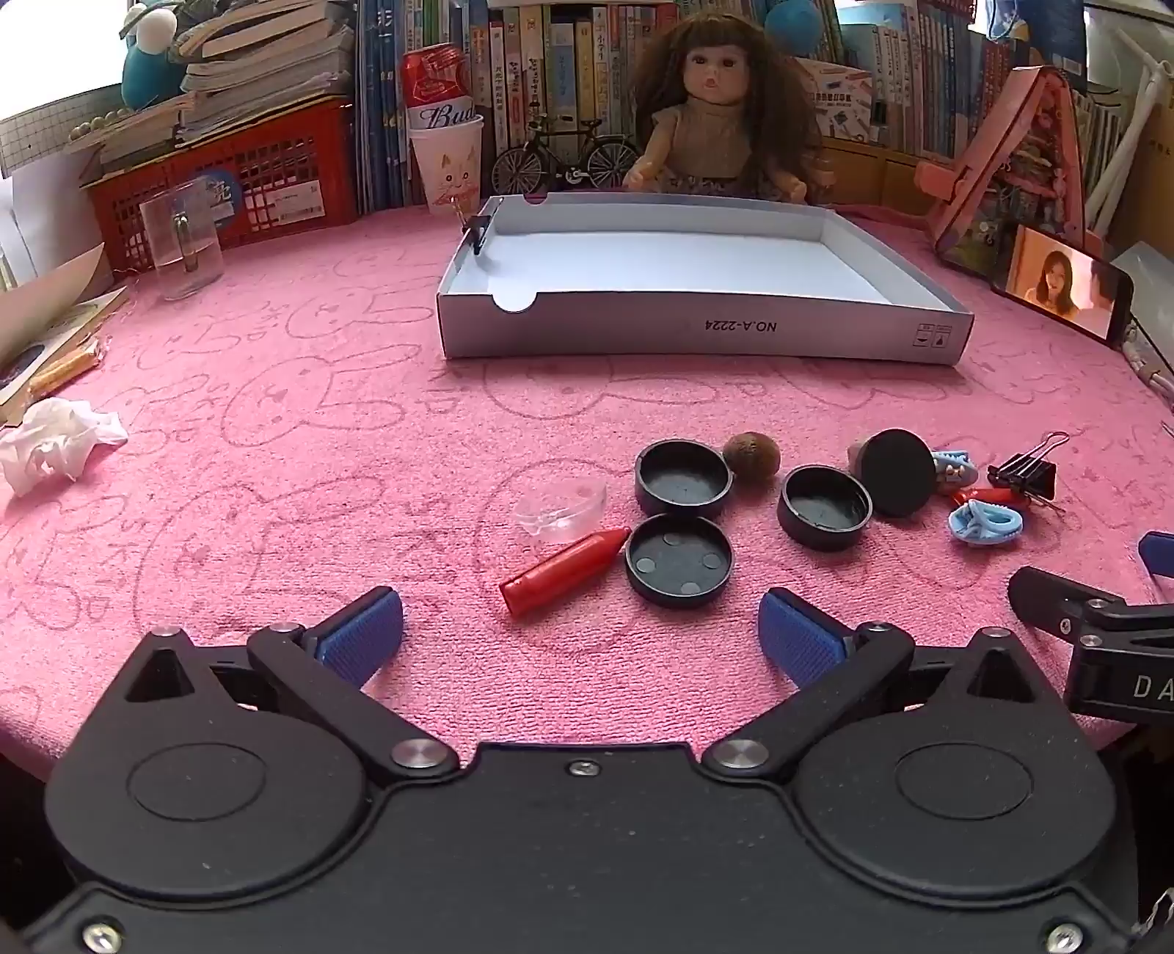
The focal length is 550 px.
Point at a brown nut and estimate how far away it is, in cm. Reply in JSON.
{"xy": [750, 456], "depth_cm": 18.8}
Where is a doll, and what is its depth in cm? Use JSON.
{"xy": [723, 118], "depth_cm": 44.9}
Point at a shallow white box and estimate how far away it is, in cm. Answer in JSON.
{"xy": [698, 335], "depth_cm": 26.1}
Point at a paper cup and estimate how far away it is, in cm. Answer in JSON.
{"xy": [449, 166], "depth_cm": 47.3}
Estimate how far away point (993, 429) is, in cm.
22.9
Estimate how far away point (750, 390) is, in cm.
24.6
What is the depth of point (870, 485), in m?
0.183
